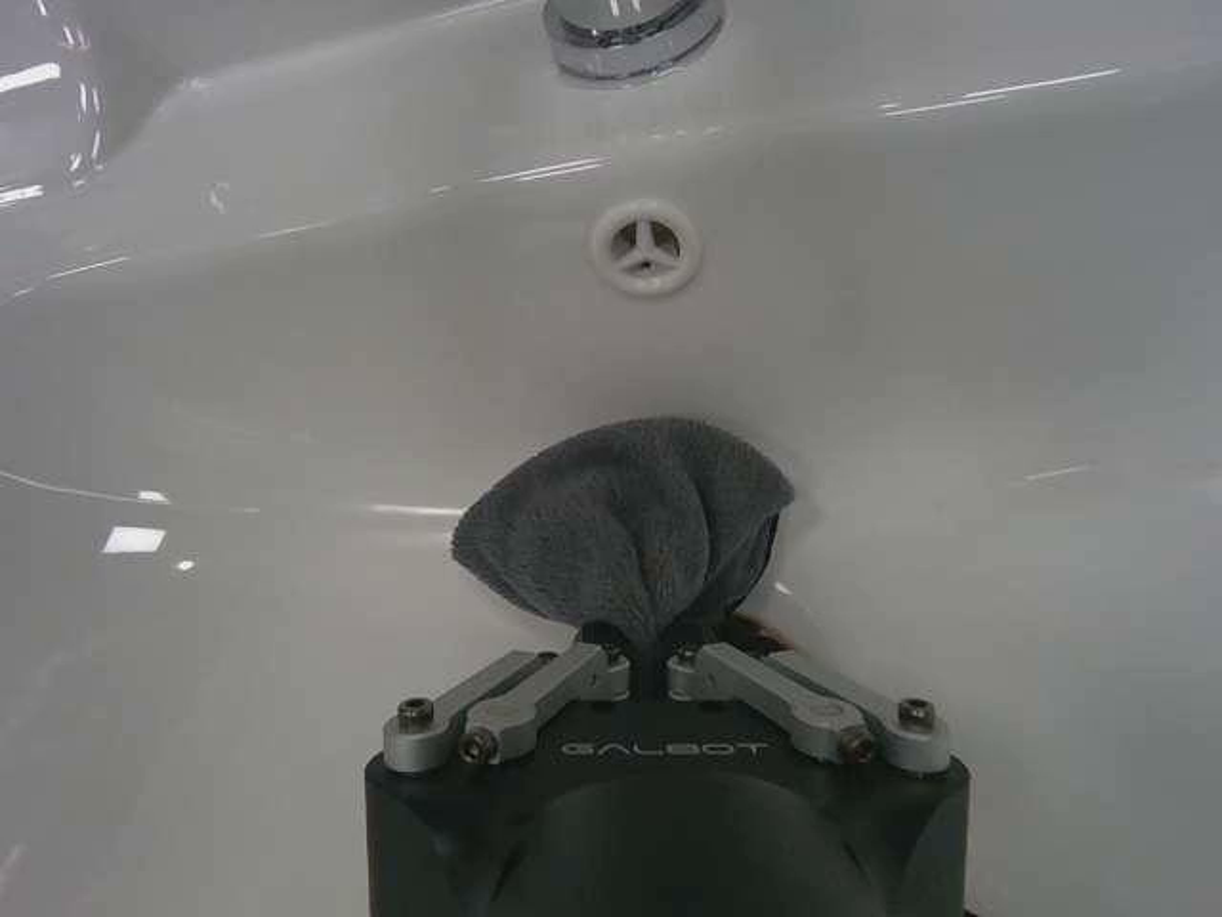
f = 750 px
The span of the metal drain @ x=642, y=243 from edge to edge is 0.029 m.
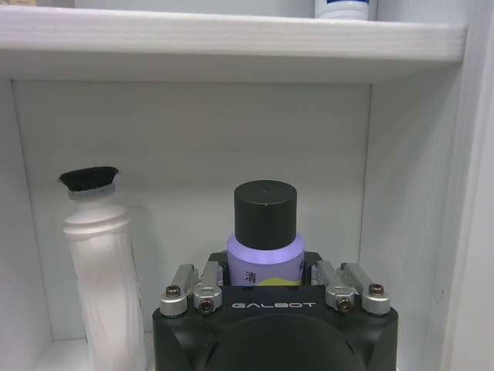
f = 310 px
The span of the black cap @ x=93, y=178 from edge to edge is 0.012 m.
